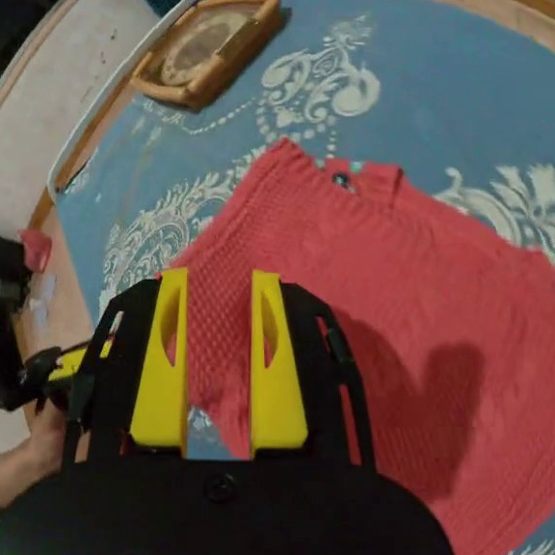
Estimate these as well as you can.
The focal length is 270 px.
closest to lens, pixel (x=53, y=73) or pixel (x=431, y=214): pixel (x=431, y=214)
farther from viewpoint pixel (x=365, y=171) vs pixel (x=93, y=60): pixel (x=93, y=60)
proximity winner pixel (x=79, y=224) vs pixel (x=91, y=59): pixel (x=79, y=224)
est. distance pixel (x=79, y=224) to pixel (x=93, y=60) (cm): 397.8
pixel (x=344, y=133) observed depth (cm): 56.5
range pixel (x=365, y=171) to pixel (x=53, y=73) (cm): 478.9
distance between pixel (x=344, y=133) and pixel (x=431, y=214) (cm): 26.8
